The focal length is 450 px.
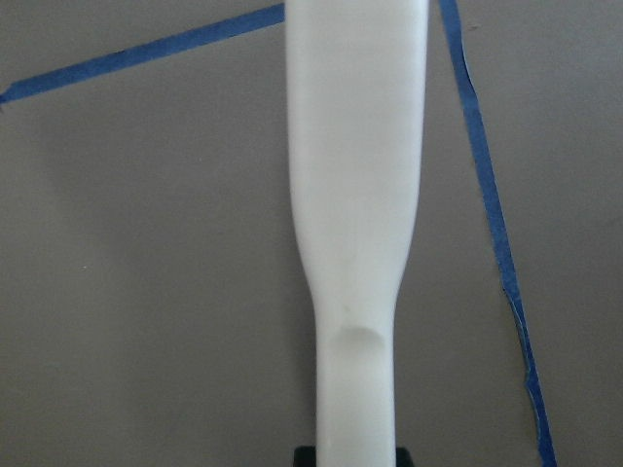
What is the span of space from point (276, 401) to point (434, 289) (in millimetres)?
124

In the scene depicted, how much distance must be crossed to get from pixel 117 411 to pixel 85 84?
0.205 metres

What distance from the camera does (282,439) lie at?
293 mm

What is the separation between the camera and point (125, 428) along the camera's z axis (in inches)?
11.48

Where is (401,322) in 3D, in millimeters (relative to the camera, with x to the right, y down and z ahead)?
(56, 57, 284)

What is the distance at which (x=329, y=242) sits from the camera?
11.6 cm

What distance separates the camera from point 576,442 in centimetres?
29.4

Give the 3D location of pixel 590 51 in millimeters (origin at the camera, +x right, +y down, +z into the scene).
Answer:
(164, -107, 264)

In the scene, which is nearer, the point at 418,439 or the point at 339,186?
the point at 339,186

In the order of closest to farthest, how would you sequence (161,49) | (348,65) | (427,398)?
(348,65), (161,49), (427,398)

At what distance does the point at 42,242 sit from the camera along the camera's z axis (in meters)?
0.277

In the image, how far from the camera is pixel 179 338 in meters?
0.285

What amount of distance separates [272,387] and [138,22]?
236 mm

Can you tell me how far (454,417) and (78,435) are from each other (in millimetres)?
244

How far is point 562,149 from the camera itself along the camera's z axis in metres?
0.272

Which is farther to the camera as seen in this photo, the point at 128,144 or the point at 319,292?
the point at 128,144

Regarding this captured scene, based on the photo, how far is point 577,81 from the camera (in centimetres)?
26.7

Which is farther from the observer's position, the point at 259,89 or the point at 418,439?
the point at 418,439

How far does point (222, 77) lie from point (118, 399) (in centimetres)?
21.3

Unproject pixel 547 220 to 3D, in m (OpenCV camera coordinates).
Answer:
(0.144, -0.007, 0.277)

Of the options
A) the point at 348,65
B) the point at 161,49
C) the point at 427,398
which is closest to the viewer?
the point at 348,65

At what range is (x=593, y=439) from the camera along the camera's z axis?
0.294 meters

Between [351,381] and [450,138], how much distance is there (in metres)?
0.195
